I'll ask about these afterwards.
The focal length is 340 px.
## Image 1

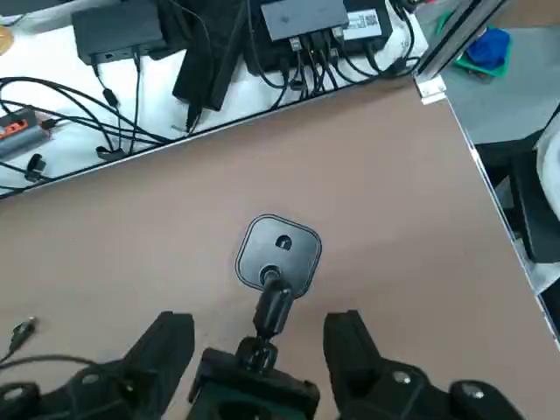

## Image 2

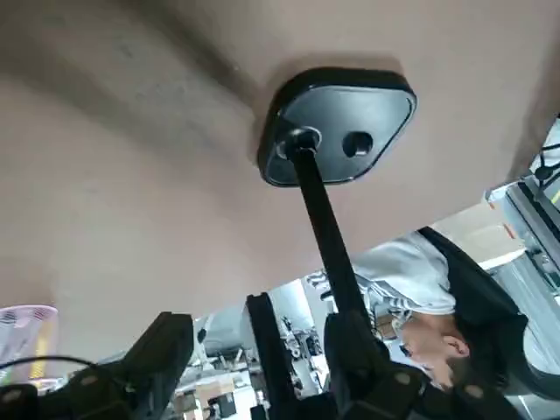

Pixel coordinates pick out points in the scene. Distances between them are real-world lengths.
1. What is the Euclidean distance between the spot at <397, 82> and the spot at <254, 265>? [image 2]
Best guess: 37 centimetres.
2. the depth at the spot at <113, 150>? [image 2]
It's 25 centimetres away.
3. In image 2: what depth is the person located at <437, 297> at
Depth: 85 centimetres.
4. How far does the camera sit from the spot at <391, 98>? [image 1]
That's 62 centimetres.
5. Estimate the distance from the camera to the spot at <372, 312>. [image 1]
Estimated at 56 centimetres.
